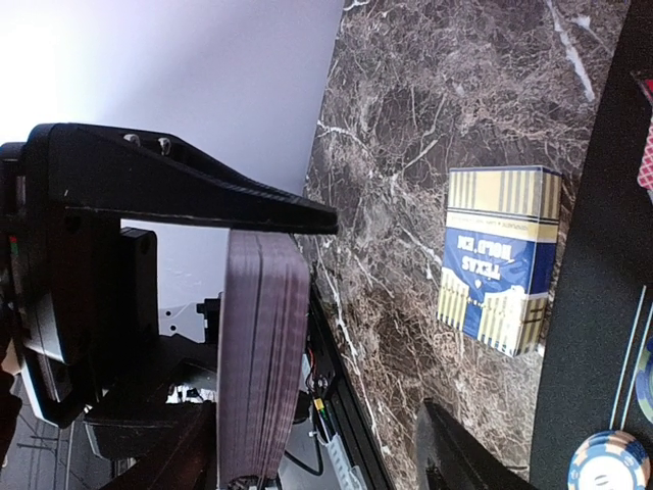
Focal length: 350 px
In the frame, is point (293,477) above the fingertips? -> no
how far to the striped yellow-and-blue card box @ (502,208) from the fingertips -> 12.8 centimetres
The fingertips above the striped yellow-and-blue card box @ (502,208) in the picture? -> no
